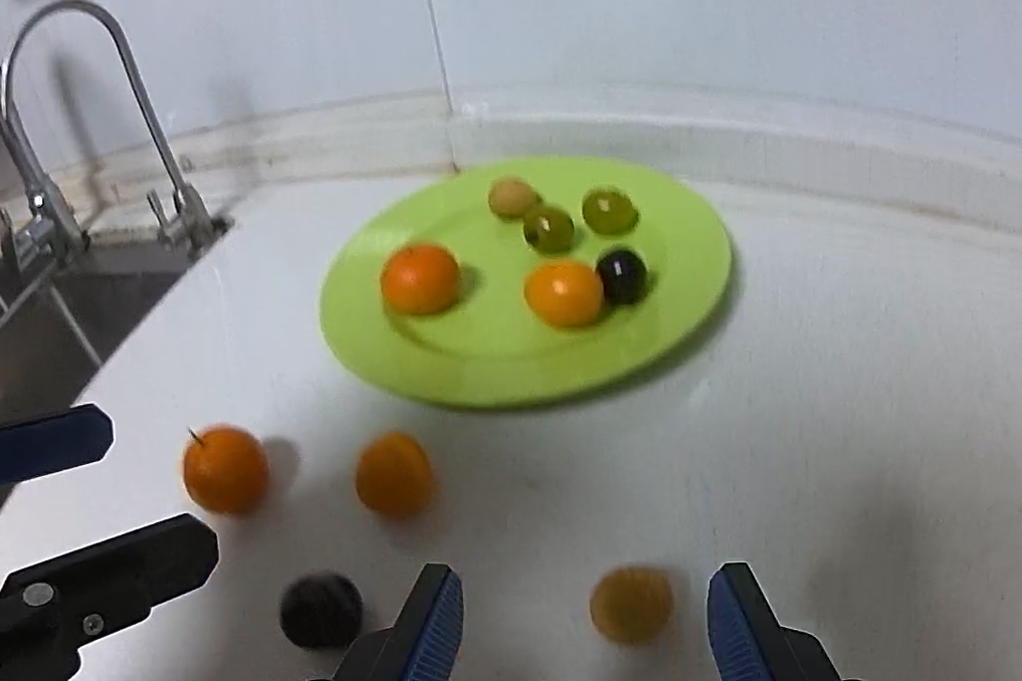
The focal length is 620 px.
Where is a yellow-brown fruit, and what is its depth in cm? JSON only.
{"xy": [630, 603], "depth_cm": 18.3}
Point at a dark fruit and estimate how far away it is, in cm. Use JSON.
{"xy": [320, 609], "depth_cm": 18.5}
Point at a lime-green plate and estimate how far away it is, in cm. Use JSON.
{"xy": [676, 333], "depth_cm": 26.3}
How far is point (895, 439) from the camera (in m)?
0.239
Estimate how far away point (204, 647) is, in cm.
20.0
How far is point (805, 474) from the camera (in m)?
0.233
